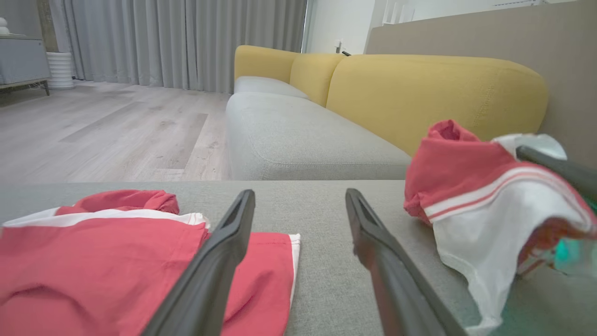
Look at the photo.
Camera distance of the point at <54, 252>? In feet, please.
0.5 feet

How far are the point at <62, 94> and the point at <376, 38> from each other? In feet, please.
9.2 feet

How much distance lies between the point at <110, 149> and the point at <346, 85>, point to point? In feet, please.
4.5 feet

